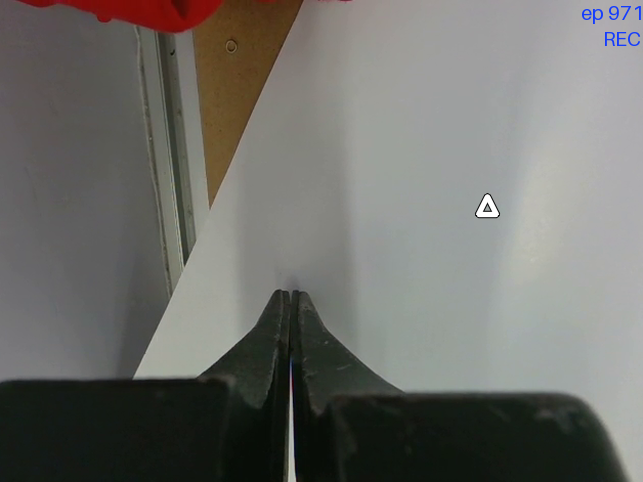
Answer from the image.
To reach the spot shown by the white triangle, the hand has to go right.
